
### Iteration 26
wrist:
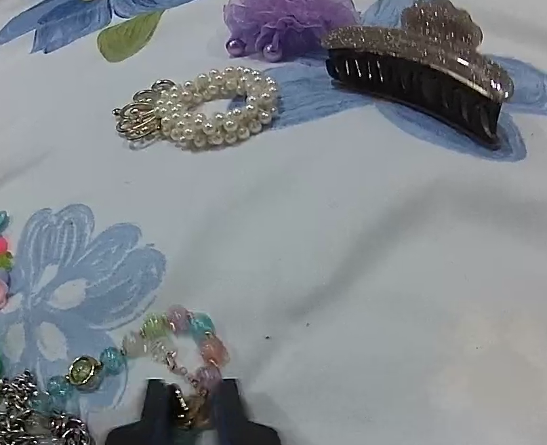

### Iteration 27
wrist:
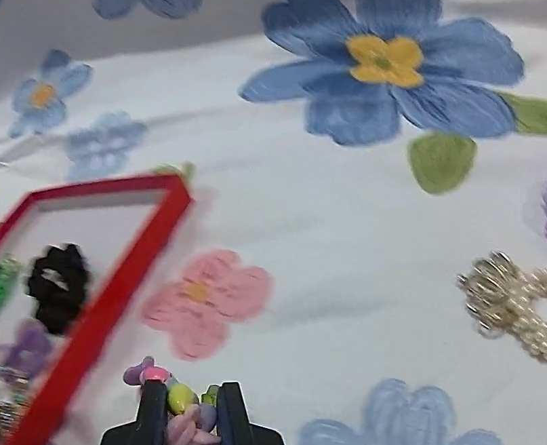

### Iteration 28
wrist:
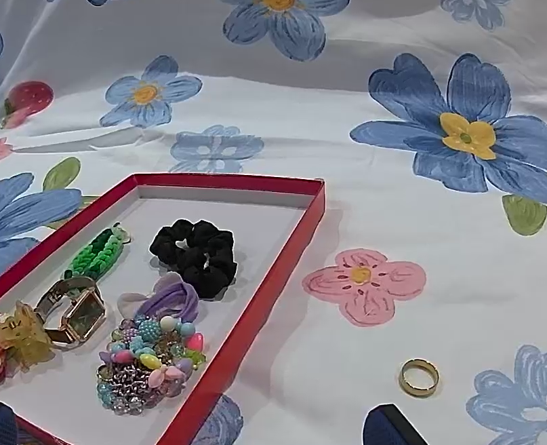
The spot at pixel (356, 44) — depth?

0.502 m

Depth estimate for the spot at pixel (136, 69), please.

0.564 m

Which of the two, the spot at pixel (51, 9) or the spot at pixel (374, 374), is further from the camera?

the spot at pixel (51, 9)

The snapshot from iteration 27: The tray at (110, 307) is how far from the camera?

0.243 m

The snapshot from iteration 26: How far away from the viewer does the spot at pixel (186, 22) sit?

0.273 m

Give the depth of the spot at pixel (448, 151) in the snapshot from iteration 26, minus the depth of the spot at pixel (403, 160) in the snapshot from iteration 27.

-0.134 m

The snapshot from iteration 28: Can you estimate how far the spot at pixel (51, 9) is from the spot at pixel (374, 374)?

0.656 m

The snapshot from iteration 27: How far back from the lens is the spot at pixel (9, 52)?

0.474 m

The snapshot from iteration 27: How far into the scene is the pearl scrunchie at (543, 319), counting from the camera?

0.179 m

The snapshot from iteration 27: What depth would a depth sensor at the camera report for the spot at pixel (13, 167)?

0.457 m

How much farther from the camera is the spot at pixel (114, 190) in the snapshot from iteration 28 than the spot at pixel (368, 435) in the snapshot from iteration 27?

0.240 m

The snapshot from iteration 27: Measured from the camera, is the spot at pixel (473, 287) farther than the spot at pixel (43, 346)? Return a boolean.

false

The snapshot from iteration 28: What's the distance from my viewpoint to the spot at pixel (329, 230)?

0.340 m

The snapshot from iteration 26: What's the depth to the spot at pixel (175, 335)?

0.129 m

